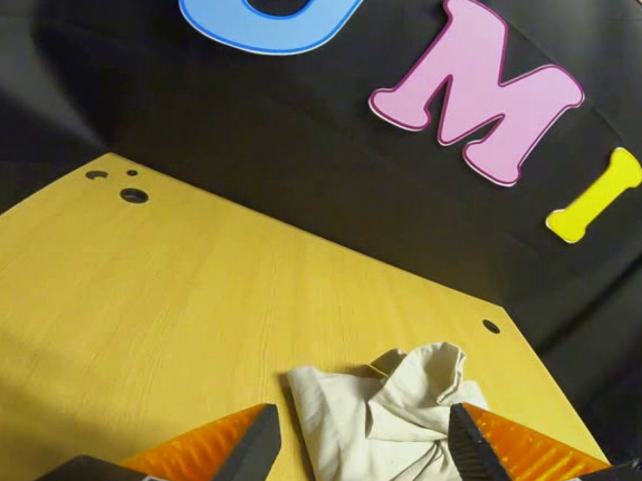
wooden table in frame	Yes
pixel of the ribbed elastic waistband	No ribbed elastic waistband in this image
